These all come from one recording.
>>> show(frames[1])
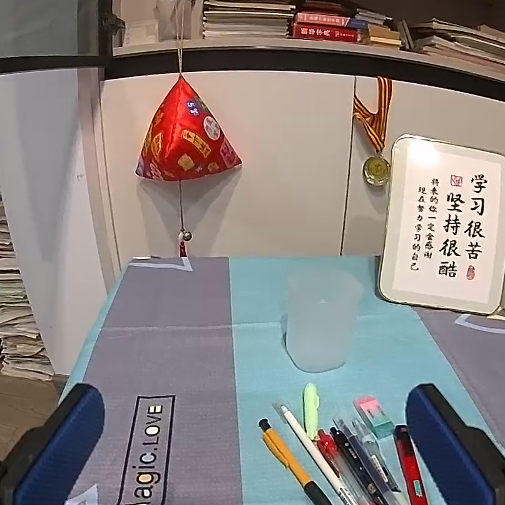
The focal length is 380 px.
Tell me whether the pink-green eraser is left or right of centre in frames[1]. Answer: Right
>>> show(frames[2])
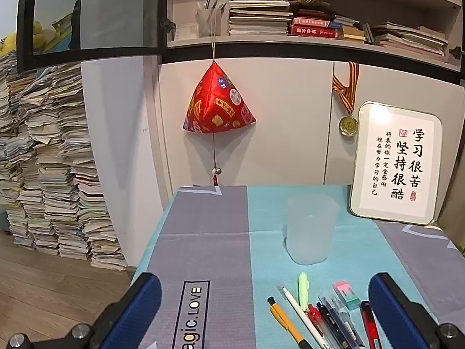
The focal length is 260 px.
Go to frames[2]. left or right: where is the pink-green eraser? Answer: Right
